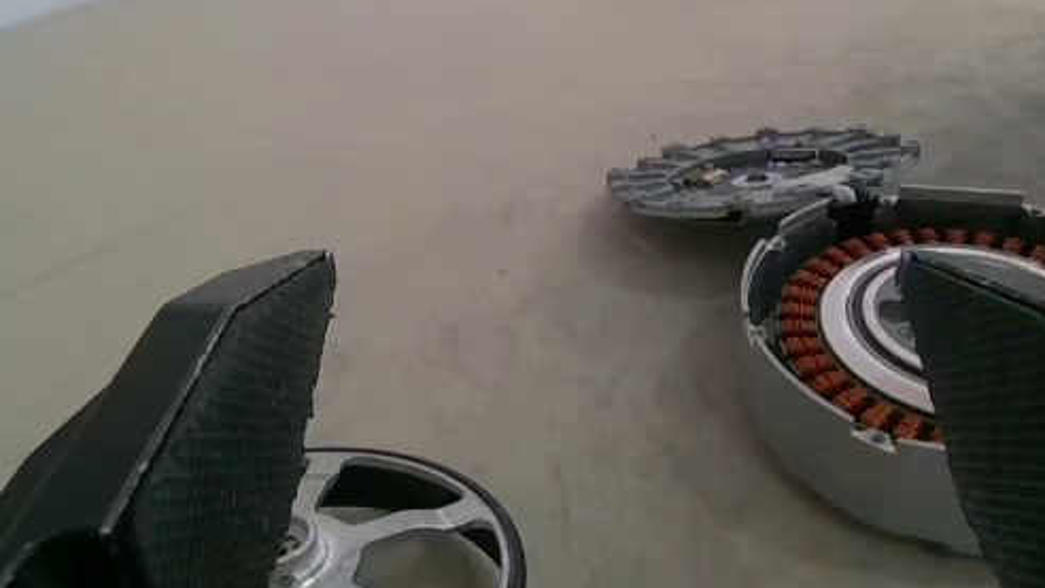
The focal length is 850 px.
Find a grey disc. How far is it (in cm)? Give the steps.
Position in the image: (763, 175)
Opposite edges: (618, 199), (918, 147)
Span in the image = sqrt((918 - 618)^2 + (199 - 147)^2) = 304 px
Actual span: about 9.3 cm
Distance = focal length * actual span / span in the image = 850 * 9.3 / 304 = 26.0 cm
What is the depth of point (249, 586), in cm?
7.6
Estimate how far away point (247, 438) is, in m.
0.08
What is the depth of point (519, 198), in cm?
30.5
